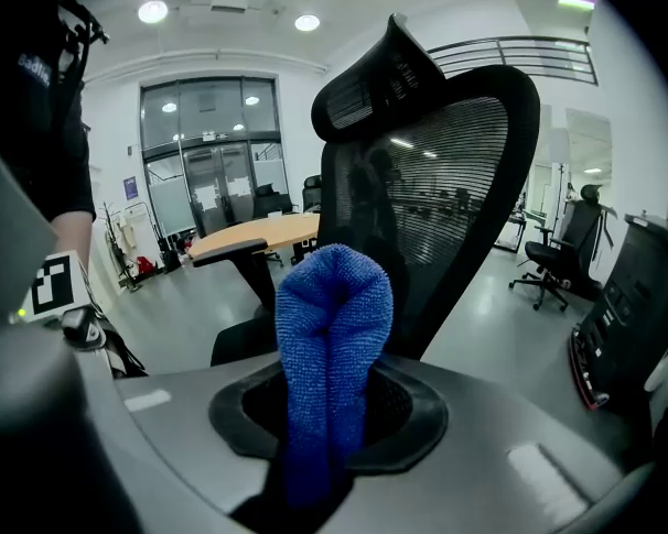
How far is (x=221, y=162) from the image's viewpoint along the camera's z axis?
3177 millimetres

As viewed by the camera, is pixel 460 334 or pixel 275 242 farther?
pixel 460 334

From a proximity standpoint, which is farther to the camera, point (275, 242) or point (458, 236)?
point (275, 242)

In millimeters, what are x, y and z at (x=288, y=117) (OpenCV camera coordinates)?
(-1224, -4041, 3471)

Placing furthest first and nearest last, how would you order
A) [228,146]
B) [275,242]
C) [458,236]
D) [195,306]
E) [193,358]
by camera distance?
[228,146], [195,306], [193,358], [275,242], [458,236]

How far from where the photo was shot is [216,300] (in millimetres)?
1685

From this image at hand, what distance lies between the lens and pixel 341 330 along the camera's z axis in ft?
0.261

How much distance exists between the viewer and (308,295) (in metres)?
0.079

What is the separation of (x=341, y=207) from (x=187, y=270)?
3.521 meters

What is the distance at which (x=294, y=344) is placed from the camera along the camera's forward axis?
0.071 meters

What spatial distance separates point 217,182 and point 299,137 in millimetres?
2500

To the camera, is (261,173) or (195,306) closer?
(195,306)

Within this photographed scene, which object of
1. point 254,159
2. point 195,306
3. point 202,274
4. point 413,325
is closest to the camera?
point 413,325

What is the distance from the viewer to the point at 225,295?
69.56 inches

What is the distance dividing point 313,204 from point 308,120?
3.635 metres

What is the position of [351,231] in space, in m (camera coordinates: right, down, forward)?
(0.039, -0.080, 0.371)

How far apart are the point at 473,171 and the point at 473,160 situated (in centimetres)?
1.4

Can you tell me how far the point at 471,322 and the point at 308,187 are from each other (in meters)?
2.530

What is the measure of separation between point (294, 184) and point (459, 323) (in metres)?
4.719

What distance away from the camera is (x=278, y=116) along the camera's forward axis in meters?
3.496

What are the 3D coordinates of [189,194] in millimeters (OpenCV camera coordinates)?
(-3380, -1696, 2944)

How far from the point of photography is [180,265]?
2.801 meters

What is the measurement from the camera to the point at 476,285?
143.8 cm
